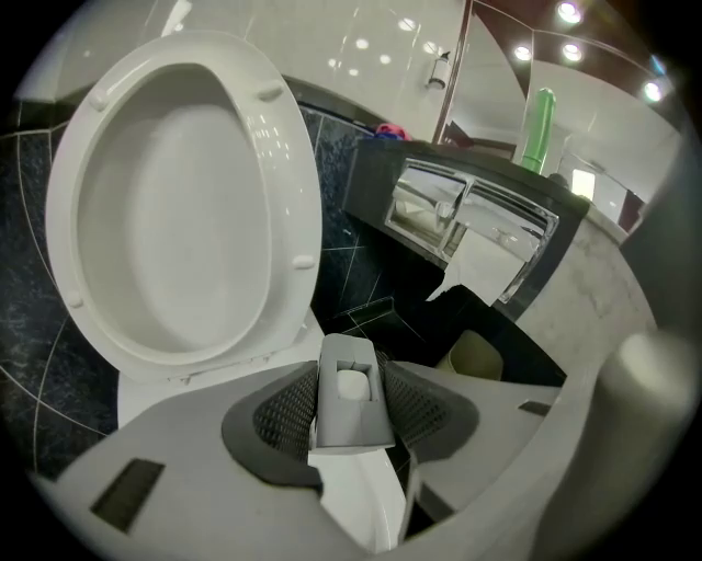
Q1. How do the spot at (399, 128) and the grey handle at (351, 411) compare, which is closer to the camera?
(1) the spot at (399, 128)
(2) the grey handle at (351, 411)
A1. 2

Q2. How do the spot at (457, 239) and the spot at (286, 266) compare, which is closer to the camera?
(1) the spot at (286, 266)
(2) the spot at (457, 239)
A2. 1

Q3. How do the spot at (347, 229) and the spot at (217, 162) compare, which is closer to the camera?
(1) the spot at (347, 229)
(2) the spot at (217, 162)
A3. 2

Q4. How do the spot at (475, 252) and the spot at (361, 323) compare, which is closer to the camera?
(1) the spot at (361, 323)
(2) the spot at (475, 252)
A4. 2

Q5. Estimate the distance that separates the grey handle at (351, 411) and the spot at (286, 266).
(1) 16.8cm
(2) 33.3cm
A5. 1

